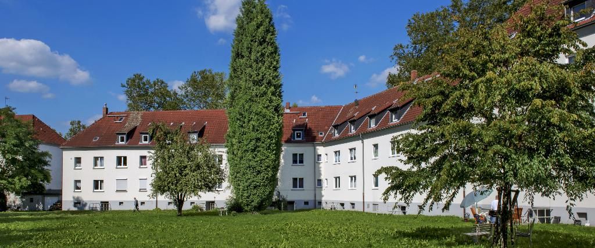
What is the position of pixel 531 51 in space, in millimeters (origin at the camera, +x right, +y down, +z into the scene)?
(6117, -1887, 13625)

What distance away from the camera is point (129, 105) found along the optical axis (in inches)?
2758

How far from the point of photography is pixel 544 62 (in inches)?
518

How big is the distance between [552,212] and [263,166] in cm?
1833

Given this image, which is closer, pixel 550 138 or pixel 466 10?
pixel 550 138

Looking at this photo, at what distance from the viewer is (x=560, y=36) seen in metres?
13.5

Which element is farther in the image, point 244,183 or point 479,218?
point 244,183

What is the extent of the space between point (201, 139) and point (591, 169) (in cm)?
2913

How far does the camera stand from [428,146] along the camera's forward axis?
1448 centimetres

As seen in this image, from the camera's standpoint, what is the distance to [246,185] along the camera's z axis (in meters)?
35.8

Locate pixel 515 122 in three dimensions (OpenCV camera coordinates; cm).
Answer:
(526, -3, 1258)

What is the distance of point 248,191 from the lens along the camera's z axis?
117 ft

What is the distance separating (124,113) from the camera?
54.1 meters

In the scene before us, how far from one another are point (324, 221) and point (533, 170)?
48.4 ft

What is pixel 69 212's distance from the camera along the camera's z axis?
4425 cm

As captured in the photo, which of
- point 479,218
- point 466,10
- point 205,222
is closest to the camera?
point 479,218

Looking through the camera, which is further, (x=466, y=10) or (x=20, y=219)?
(x=466, y=10)

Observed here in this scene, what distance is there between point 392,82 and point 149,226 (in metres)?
32.0

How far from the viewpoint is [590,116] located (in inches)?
518

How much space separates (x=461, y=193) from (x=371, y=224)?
8907mm

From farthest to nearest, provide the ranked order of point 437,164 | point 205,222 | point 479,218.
point 205,222 > point 479,218 > point 437,164

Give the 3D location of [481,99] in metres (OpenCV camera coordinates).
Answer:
(4.54, -0.59, 12.86)

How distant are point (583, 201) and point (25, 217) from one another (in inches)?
1293
